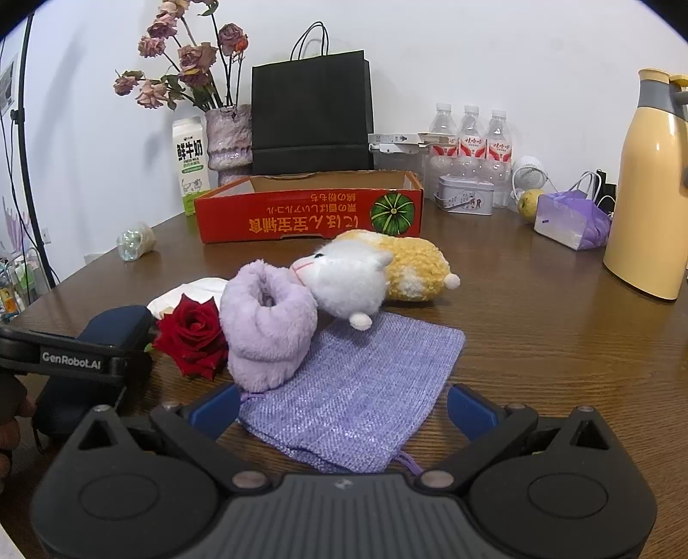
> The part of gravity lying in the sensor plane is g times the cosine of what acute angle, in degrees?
26°.
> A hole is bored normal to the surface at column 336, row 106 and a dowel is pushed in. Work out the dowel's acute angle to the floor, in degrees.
1°.
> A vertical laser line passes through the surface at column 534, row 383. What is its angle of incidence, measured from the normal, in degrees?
0°.
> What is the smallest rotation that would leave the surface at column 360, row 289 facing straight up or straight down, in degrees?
68°.
